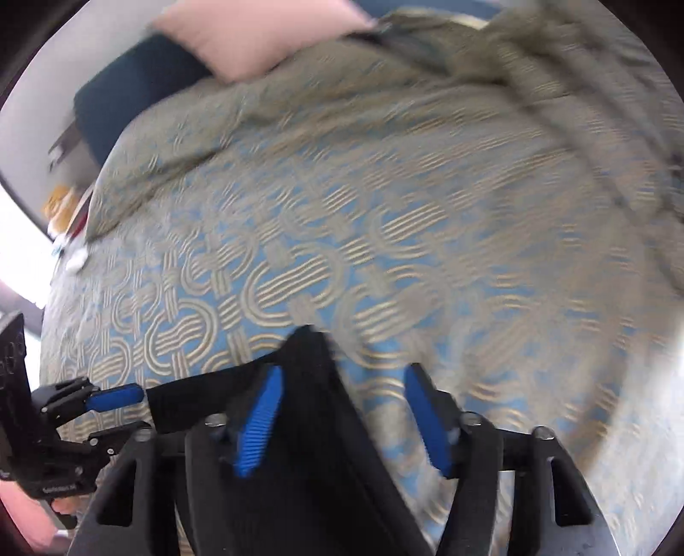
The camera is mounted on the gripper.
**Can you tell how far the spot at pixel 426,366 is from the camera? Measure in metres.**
It's about 0.156m away.

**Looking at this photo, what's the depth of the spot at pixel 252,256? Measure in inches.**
I'd say 8.4in.

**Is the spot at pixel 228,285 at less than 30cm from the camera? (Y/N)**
Y

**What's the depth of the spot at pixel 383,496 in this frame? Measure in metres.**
0.118m or so.

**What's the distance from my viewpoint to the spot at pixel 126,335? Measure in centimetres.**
It's 19.4cm away.

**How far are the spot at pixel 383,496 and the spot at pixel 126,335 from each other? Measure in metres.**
Just about 0.260m.

